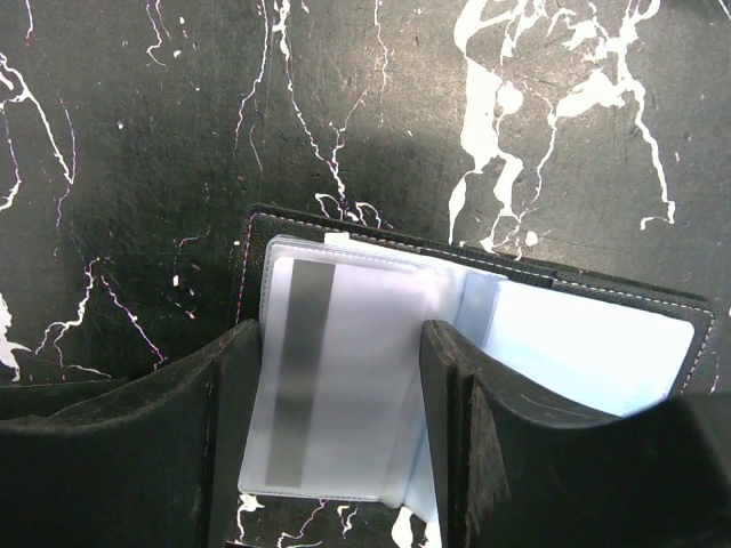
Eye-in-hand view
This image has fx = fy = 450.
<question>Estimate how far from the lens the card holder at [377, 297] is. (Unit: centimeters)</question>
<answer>14.6 cm, roughly.</answer>
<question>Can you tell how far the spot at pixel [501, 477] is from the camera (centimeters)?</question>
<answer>Roughly 6.9 cm from the viewpoint.</answer>
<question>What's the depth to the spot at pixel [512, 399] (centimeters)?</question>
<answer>About 8.1 cm.</answer>
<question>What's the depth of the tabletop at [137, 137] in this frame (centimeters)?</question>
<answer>Its depth is about 14.2 cm.</answer>
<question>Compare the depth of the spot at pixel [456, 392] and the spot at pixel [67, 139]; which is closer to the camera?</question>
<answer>The spot at pixel [456, 392] is closer to the camera.</answer>
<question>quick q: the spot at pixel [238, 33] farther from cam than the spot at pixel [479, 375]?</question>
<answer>Yes</answer>
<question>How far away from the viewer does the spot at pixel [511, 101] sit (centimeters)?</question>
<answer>13.2 cm from the camera.</answer>
